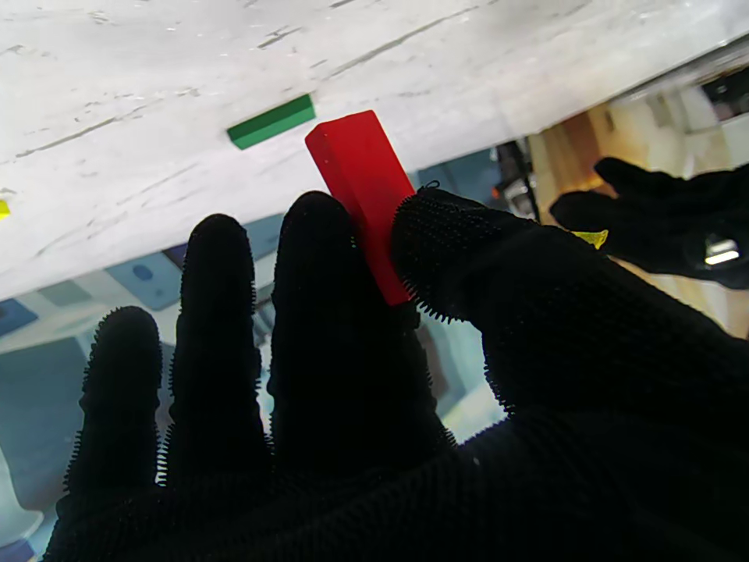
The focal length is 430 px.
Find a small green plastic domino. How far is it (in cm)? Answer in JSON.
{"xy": [275, 122], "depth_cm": 19.9}
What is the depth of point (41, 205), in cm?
20.3
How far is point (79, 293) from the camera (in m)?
0.582
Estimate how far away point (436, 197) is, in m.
0.090
